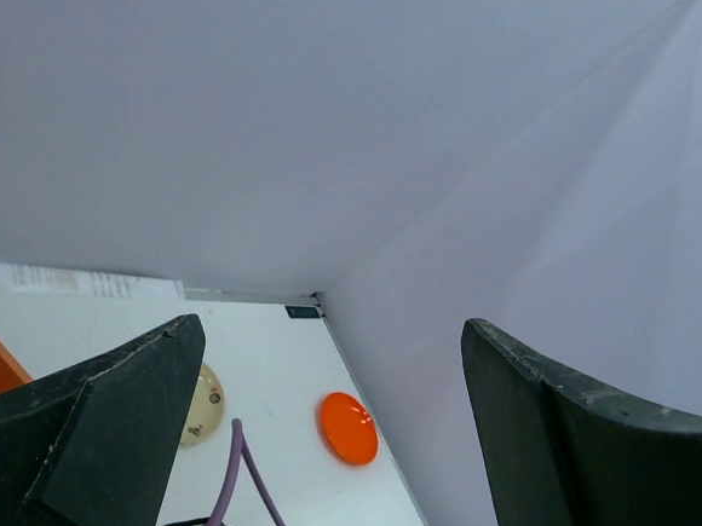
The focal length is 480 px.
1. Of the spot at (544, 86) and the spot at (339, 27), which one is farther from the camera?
spot at (544, 86)
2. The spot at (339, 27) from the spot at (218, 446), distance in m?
0.605
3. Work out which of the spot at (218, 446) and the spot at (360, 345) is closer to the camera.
spot at (218, 446)
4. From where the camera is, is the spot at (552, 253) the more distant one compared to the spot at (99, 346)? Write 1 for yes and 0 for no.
1
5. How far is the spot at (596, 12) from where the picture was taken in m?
0.757
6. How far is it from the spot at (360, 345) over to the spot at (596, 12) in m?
0.791
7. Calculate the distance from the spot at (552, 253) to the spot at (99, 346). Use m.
0.788
